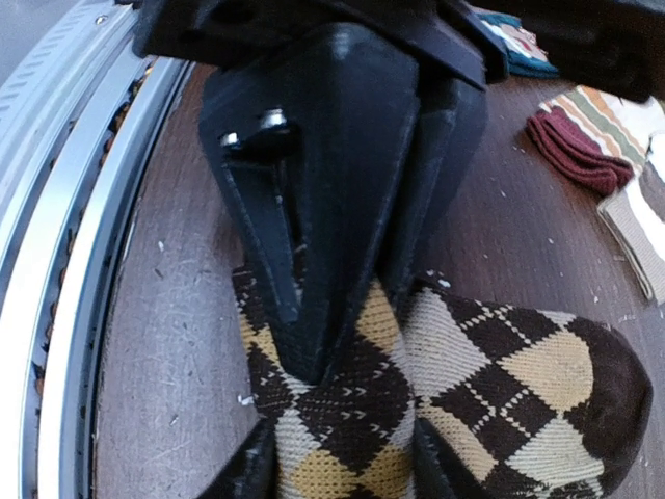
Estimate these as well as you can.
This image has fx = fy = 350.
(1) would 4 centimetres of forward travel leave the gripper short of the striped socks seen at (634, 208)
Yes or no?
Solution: yes
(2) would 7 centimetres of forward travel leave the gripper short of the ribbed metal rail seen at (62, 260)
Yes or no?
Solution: no
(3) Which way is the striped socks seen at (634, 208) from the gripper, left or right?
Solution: right
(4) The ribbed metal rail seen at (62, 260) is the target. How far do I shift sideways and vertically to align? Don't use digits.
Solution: left by eleven centimetres and up by four centimetres
